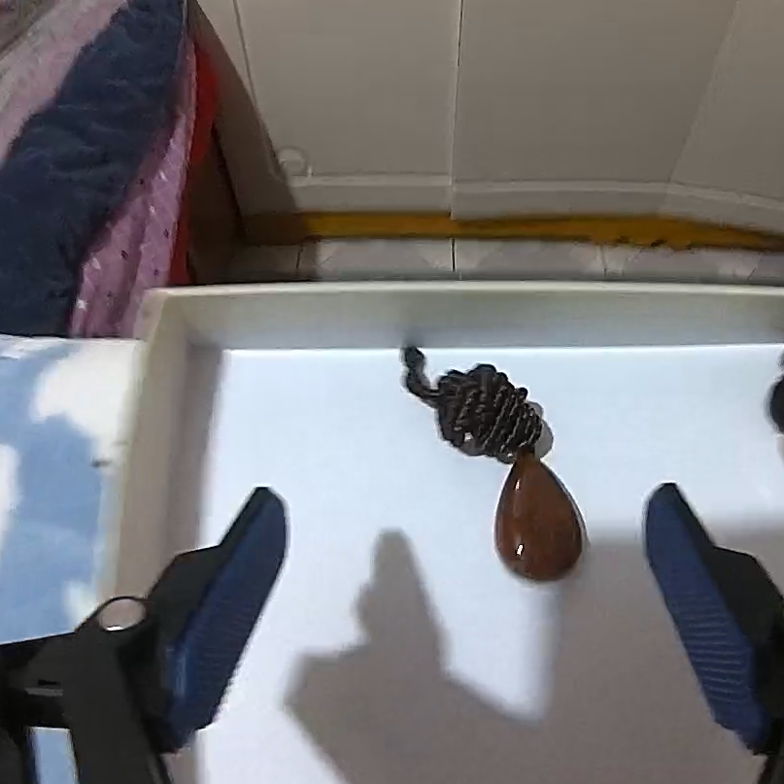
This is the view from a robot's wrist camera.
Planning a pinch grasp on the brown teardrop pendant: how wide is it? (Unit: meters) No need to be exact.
0.02 m
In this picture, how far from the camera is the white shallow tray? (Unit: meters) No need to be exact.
0.13 m
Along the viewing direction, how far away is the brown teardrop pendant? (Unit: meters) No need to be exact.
0.16 m
